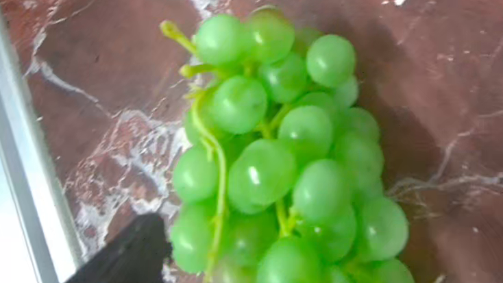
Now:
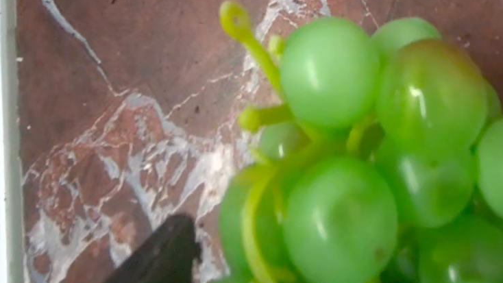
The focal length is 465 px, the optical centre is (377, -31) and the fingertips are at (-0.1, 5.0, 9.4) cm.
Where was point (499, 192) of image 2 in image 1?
[316, 72]
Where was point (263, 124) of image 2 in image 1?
[195, 74]
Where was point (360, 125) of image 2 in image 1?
[246, 63]
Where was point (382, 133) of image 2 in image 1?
[258, 63]
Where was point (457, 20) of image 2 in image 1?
[307, 5]
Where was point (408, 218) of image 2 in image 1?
[274, 96]
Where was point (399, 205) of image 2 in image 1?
[268, 90]
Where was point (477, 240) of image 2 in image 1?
[313, 98]
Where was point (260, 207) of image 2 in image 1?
[199, 107]
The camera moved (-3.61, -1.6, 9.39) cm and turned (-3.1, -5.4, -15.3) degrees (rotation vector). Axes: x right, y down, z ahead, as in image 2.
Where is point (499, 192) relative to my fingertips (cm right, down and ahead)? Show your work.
Same point in image 1: (316, 72)
Lens distortion: small
Corrected for the turn = (316, 72) rotated by (3.1, 5.4, 15.3) degrees = (339, 32)
Shift in x = 339 − 499 = -160 px
Pixels from centre = 339 − 377 = -38 px
Depth = (focal length × move right − pixels from centre × move ahead) ÷ shift = (465 × (-3.61) − (-38) × 9.39) ÷ (-160) = (-1678.65 − (-356.82)) ÷ (-160) = -1321.83 ÷ (-160) = 8.3 cm
Right of the camera ≈ 2.2 cm
Down from the camera ≈ 3.7 cm
Offset = (right, down, depth) − fingertips = (2.2, 3.7, 8.3) − (-0.1, 5.0, 9.4) = (2.3, -1.3, -1.1) cm
If I closed now, would that point be between the fingertips? maybe
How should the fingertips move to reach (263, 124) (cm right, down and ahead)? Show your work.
Same point in image 1: (195, 74)
Lens distortion: small
Corrected for the turn = (195, 74) rotated by (3.1, 5.4, 15.3) degrees = (228, 1)
Shift in y = 1 − 124 = -123 px
Pixels from centre = 1 − (-31) = 32 px
Depth = (focal length × move down − pixels from centre × move ahead) ÷ shift = (465 × (-1.6) − 32 × 9.39) ÷ (-123) = (-744 − 300.48) ÷ (-123) = -1044.48 ÷ (-123) = 8.5 cm
Right of the camera ≈ -2.1 cm
Down from the camera ≈ 2.6 cm
Offset = (right, down, depth) − fingertips = (-2.1, 2.6, 8.5) − (-0.1, 5.0, 9.4) = (-2.0, -2.4, -0.9) cm
If I closed now, would that point be between the fingertips? no
